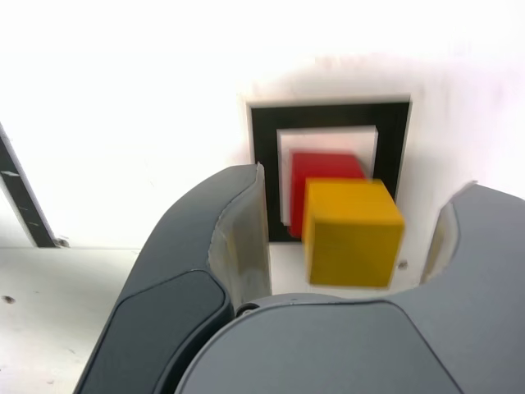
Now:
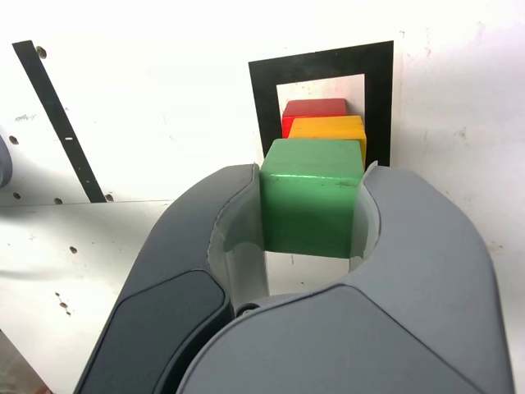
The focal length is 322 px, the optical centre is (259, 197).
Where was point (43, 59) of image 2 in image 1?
out of view
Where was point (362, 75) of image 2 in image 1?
[373, 128]
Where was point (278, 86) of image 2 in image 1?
[278, 131]
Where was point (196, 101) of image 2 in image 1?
[181, 141]
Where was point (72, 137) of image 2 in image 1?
[18, 173]
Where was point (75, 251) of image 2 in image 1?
[11, 301]
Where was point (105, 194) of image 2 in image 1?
[58, 240]
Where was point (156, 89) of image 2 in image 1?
[132, 124]
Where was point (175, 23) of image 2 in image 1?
[162, 52]
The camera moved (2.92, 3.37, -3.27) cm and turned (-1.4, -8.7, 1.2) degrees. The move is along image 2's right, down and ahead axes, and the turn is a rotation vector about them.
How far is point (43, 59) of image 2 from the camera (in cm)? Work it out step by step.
In image 1: out of view, so can't triangulate
Depth by eye ~ 25.7 cm
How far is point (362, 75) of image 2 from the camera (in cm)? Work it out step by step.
In image 1: (373, 128)
Lens distortion: small
Corrected for the turn = (373, 128) rotated by (1.4, 8.7, -1.2) degrees = (431, 112)
Shift in x = 431 - 362 = 69 px
Pixels from centre = 431 - 259 = 172 px
Depth = (focal length * move right - pixels from centre * move ahead) / shift = (322 * 2.92 - 172 * (-3.27)) / 69 = (940.24 - (-562.44)) / 69 = 1502.68 / 69 = 21.8 cm
